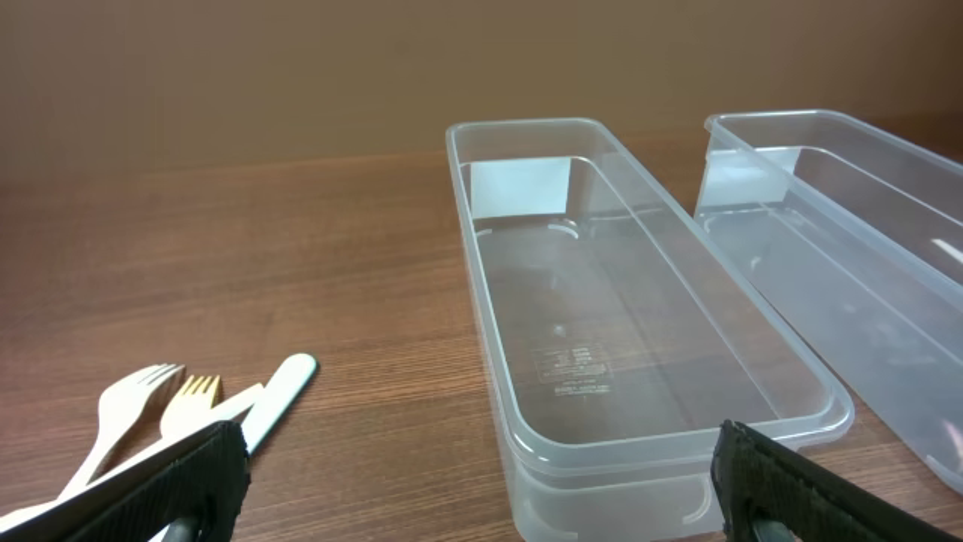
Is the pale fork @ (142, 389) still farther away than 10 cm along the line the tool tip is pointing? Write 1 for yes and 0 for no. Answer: 1
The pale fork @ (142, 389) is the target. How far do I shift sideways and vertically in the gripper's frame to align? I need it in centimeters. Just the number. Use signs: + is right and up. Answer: [-20.5, -12.0]
